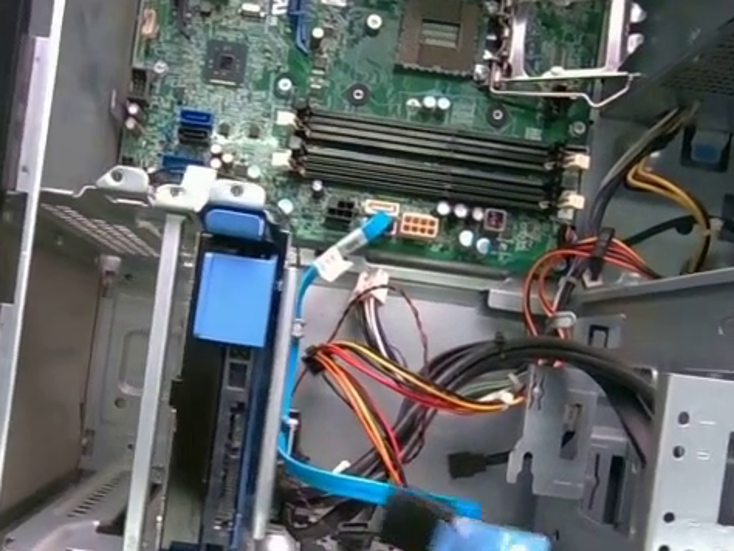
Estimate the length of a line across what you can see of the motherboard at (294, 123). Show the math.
True size ≈ 24.5 cm
Edges: (123, 123), (587, 123)
Apparent size = 587 - 123 = 464 px
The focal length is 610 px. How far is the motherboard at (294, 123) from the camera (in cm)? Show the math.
Distance from the camera = focal length · true size / apparent size = 610 · 24.5 / 464 = 32.2 cm
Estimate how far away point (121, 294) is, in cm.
33.9
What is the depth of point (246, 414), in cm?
19.2
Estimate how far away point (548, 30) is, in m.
0.325
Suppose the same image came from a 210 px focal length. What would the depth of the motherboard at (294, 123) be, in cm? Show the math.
Distance from the camera = focal length · true size / apparent size = 210 · 24.5 / 464 = 11.1 cm
